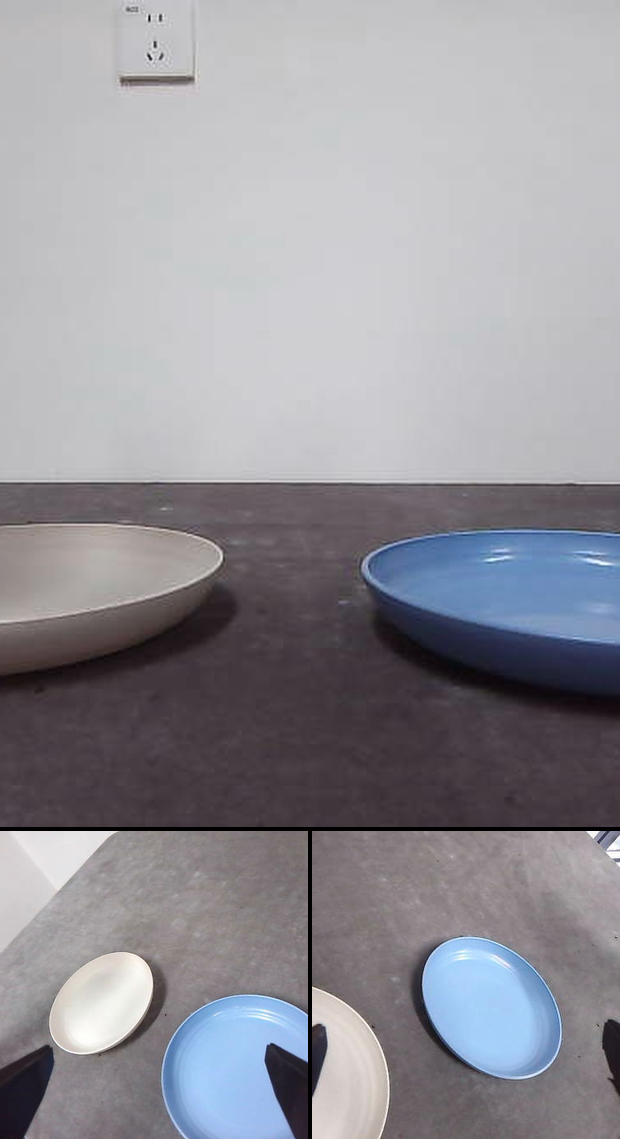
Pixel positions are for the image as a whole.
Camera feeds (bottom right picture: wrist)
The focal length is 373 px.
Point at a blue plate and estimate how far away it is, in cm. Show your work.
Pixel: (491, 1006)
Opposite edges: (433, 951), (548, 1066)
Apparent span = sqrt((548 - 433)^2 + (1066 - 951)^2) = 163 px
True span: about 19.7 cm
Distance = focal length * true span / apparent span = 373 * 19.7 / 163 = 45.1 cm
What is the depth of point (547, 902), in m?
0.735
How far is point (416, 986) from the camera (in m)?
0.460
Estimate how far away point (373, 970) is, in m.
0.445
